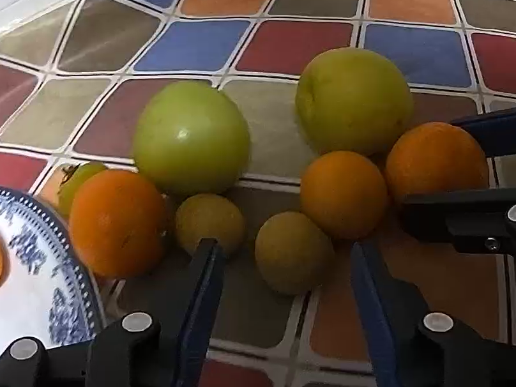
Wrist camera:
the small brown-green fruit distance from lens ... 126 millimeters.
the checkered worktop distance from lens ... 289 millimeters.
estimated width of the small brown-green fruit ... 28 millimeters.
